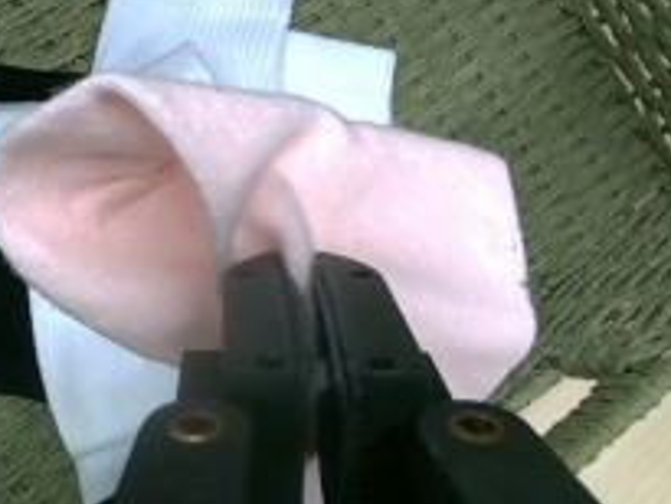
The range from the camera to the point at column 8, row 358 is 23.9 centimeters.
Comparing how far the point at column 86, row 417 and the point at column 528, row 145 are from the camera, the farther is the point at column 528, row 145.
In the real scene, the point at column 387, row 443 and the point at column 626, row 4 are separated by 30.3 centimeters, point to point.
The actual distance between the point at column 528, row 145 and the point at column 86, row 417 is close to 22.9 centimeters.
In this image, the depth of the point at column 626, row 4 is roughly 32.9 centimeters.
